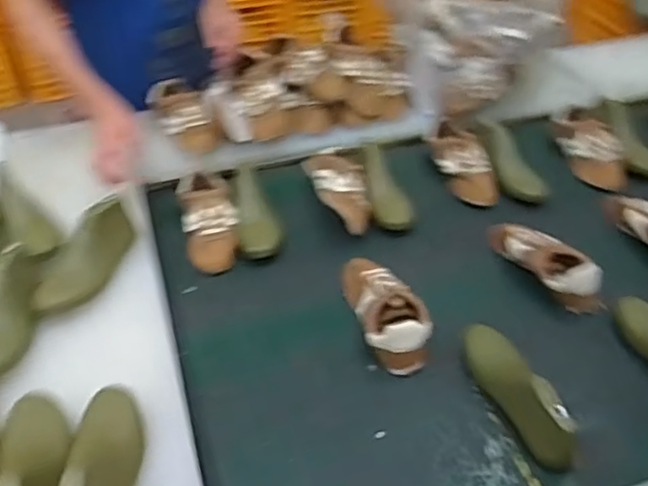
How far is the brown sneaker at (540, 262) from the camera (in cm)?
104.6
